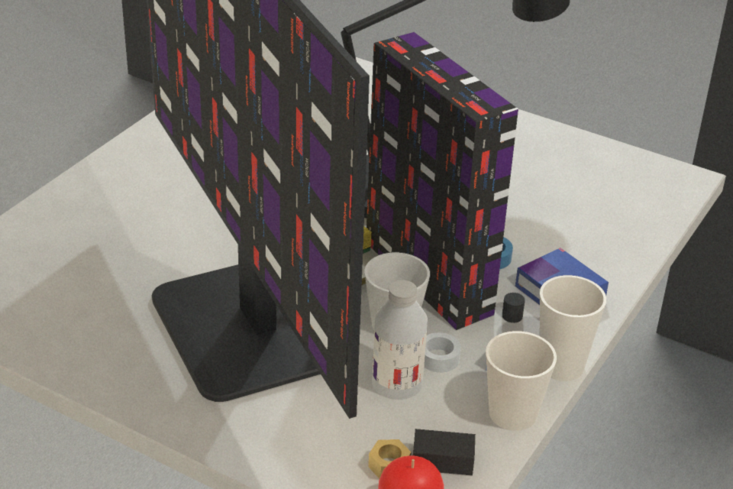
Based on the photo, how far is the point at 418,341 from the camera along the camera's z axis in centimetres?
142.4

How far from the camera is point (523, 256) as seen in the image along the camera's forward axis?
1.687 m

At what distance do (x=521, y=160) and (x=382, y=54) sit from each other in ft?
1.375

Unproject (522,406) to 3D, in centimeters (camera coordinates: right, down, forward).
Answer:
(16.7, 17.3, 140.4)

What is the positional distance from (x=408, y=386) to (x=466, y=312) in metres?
0.145

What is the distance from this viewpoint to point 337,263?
46.66 inches

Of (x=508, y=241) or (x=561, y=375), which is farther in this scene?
(x=508, y=241)

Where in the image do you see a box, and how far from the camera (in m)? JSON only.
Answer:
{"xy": [440, 173], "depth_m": 1.486}

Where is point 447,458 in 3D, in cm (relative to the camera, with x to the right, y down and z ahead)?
(8.5, 22.2, 136.4)

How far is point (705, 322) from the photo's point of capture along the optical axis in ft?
9.471

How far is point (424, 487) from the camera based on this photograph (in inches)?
50.79

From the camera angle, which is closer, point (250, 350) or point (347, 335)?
point (347, 335)

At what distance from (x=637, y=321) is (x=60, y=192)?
1.635m

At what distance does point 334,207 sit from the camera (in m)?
1.160

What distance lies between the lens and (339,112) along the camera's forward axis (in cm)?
109.5

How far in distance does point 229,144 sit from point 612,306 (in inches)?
20.65

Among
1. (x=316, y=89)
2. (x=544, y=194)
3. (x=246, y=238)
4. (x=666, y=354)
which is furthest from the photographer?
(x=666, y=354)

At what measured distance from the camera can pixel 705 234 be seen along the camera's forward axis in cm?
277.2
